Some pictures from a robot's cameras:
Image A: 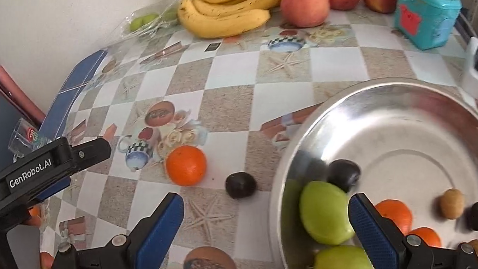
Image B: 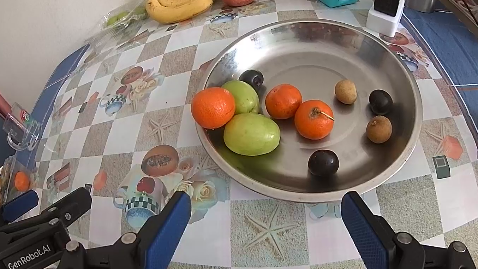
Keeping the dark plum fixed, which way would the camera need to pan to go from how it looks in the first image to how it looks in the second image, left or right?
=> left
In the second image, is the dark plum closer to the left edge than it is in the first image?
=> no
